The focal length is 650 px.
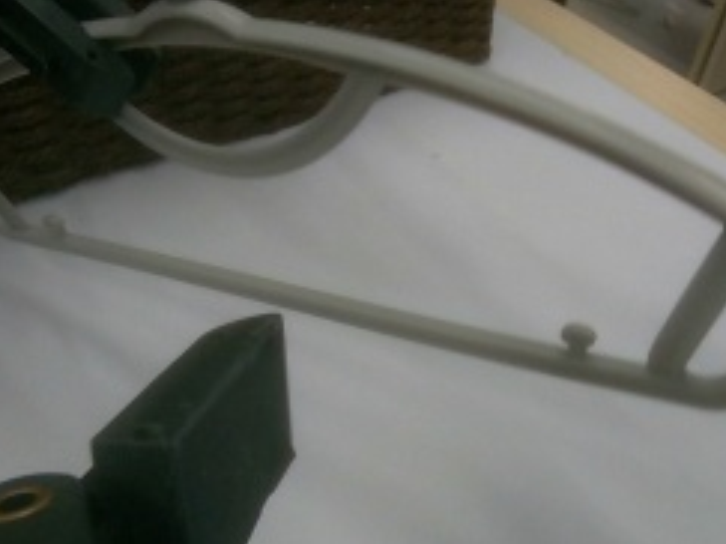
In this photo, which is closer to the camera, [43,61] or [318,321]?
[43,61]

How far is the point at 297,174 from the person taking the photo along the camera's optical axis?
15.69 inches

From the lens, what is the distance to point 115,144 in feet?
1.266

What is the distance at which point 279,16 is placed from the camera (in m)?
0.388

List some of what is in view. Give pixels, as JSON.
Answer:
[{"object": "hanger", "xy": [542, 103]}]

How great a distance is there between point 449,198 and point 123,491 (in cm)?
32.9

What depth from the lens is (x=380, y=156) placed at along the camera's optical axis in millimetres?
412

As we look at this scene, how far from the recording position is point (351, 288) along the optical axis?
332 mm

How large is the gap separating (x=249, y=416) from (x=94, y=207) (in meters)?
0.324

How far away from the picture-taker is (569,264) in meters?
0.343

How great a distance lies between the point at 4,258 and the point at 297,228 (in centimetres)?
14.4

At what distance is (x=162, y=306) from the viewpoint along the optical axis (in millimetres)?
326

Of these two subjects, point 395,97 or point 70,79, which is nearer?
point 70,79

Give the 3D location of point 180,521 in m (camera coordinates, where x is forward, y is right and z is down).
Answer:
(0.069, -0.019, 0.026)

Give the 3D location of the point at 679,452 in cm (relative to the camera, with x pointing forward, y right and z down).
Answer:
(26.1, 13.7, 7.8)

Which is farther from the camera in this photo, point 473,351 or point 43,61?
point 473,351

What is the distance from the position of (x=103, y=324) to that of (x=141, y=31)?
0.153m

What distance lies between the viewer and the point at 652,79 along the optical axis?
51.6cm
